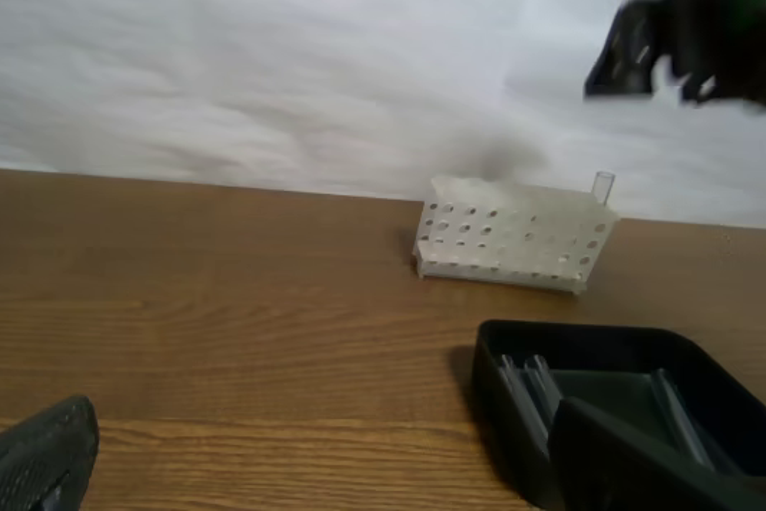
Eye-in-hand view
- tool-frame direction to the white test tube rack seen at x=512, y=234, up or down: down
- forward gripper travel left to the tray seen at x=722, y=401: 8 in
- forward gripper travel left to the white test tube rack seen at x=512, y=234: 15 in
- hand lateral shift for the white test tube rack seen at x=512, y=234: 7 in to the right
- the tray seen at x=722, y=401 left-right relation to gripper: right
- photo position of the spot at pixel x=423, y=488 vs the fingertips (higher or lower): lower
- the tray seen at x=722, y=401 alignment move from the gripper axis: 11 in to the right, 7 in down
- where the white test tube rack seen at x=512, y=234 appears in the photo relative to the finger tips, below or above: above
